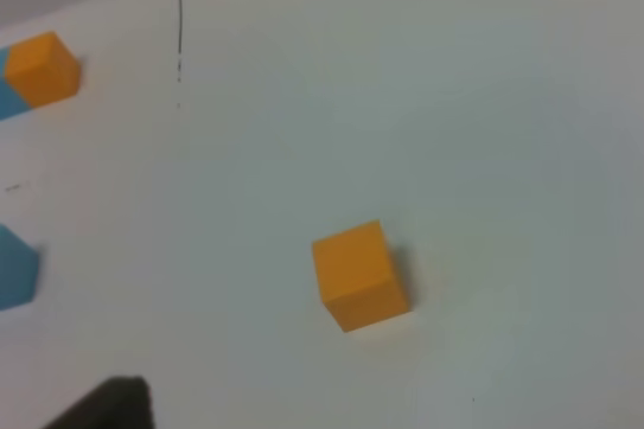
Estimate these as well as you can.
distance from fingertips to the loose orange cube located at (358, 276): 258mm
